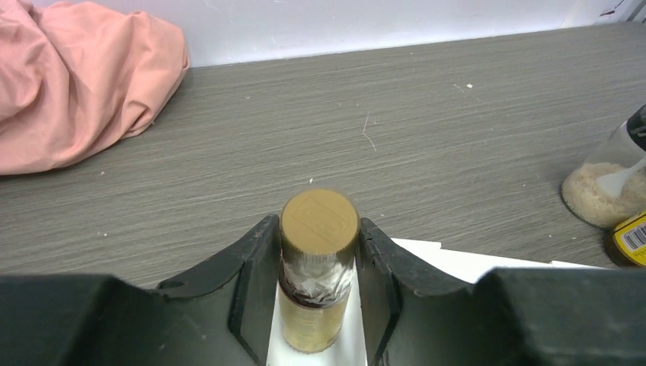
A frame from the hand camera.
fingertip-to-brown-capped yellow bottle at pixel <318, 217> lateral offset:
Right: 1 mm
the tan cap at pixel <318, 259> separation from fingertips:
30 mm
